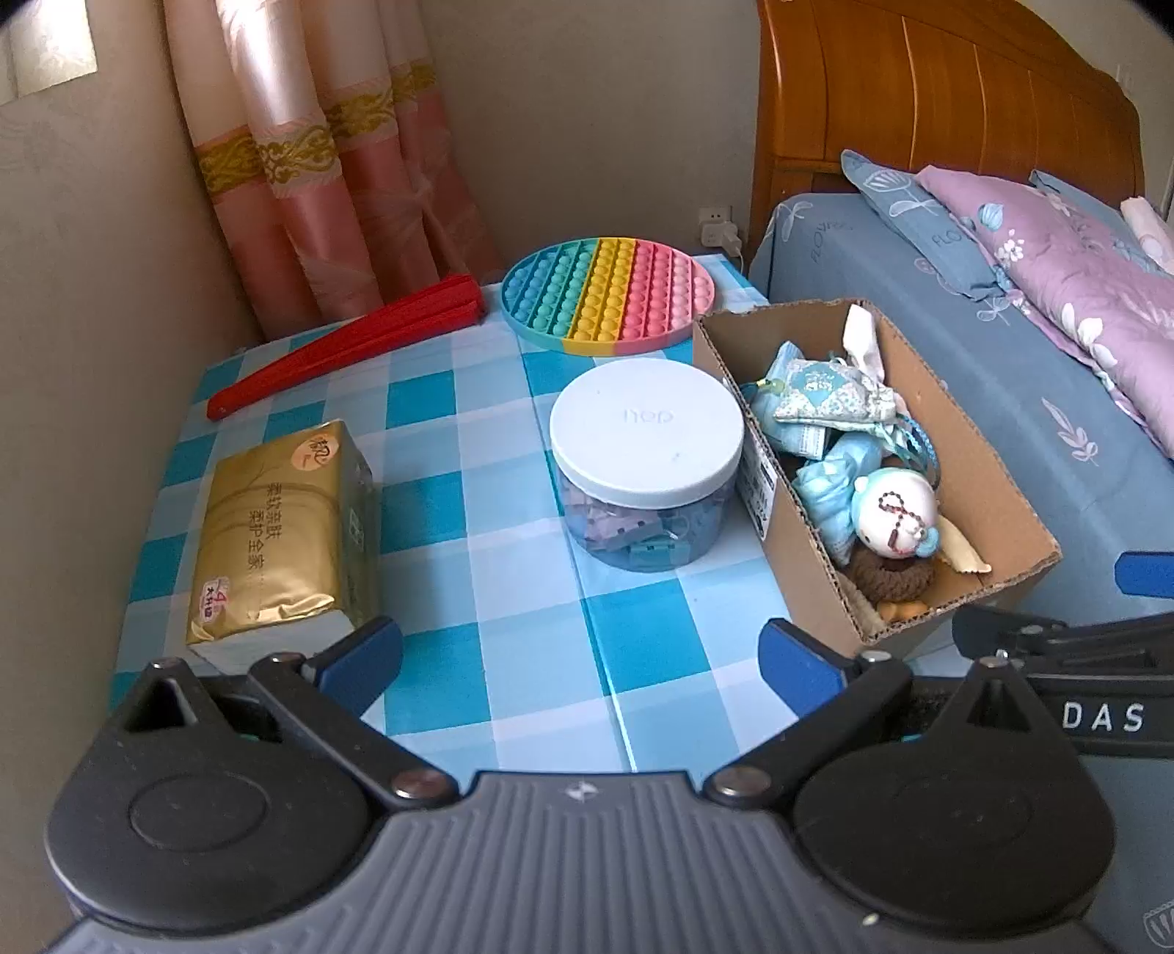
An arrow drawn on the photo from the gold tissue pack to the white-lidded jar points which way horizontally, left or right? right
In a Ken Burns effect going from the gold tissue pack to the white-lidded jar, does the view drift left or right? right
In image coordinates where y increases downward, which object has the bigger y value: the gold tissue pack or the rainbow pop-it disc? the gold tissue pack
